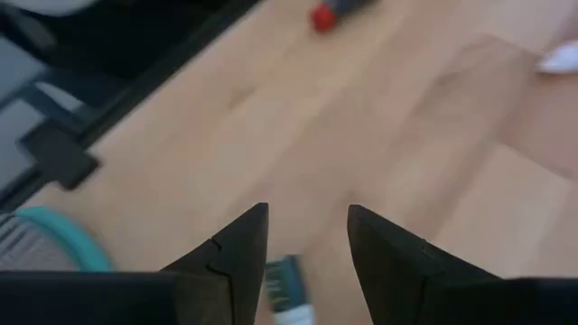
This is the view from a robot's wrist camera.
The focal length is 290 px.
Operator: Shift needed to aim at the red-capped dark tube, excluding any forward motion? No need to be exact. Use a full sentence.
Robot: In the plane at right angles to the fingers, the tool must move to align with the red-capped dark tube by 1 centimetre to the right and 8 centimetres up.
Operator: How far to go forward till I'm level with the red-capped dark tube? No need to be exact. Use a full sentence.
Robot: The fingertips would draw level with the red-capped dark tube after a forward move of 14 centimetres.
